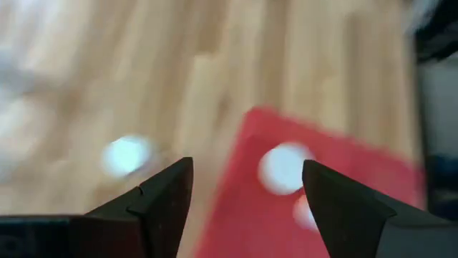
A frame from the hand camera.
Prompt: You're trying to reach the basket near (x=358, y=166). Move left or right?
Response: From what I can see, right.

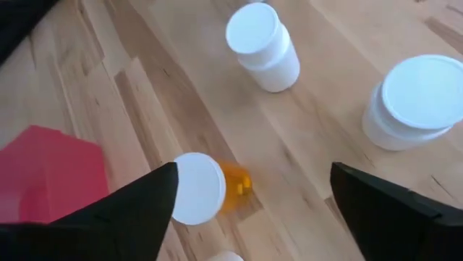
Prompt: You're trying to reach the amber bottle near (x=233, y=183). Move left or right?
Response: From what I can see, left.

